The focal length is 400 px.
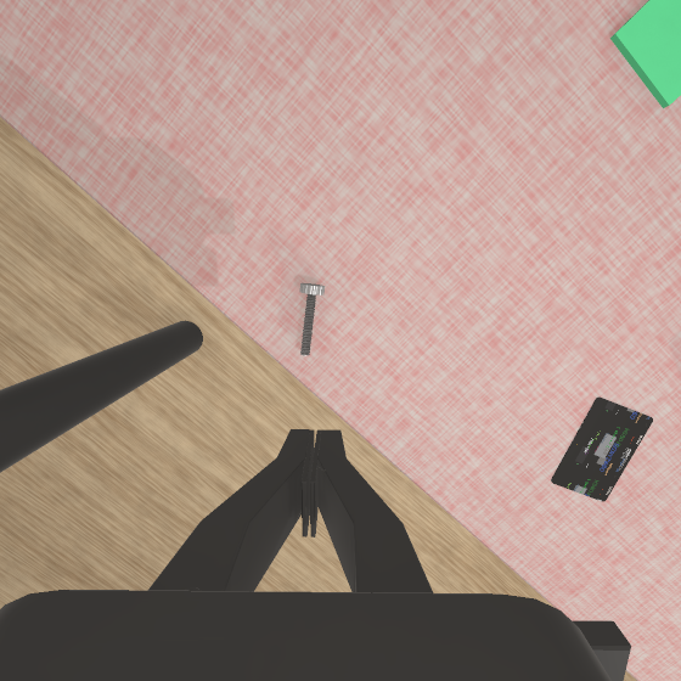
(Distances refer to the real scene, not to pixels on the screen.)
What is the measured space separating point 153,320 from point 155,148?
2.720 feet

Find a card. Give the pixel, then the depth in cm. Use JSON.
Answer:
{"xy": [601, 449], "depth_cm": 34.2}

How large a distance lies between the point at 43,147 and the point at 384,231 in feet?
0.879

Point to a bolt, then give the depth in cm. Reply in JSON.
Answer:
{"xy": [309, 314], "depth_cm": 31.0}

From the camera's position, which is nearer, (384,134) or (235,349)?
(384,134)

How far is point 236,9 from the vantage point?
11.00 inches

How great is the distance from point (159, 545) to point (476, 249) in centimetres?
128.6

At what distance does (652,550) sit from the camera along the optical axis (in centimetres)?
36.2

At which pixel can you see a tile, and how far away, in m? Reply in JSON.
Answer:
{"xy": [654, 48], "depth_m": 0.274}

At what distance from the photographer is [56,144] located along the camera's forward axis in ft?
0.984

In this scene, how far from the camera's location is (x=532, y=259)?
1.020 ft

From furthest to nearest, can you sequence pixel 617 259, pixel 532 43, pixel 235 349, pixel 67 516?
1. pixel 67 516
2. pixel 235 349
3. pixel 617 259
4. pixel 532 43

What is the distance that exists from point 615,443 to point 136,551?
132.1 cm

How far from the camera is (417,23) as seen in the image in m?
0.279

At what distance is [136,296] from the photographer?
1.032 m

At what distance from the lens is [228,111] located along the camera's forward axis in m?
0.293

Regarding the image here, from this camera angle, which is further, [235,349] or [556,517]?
[235,349]

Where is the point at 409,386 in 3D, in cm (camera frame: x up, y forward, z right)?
(-3.9, 33.4, 5.8)

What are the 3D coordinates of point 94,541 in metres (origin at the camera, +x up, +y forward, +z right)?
(-0.604, 1.187, -0.739)

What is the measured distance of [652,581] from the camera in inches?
14.53
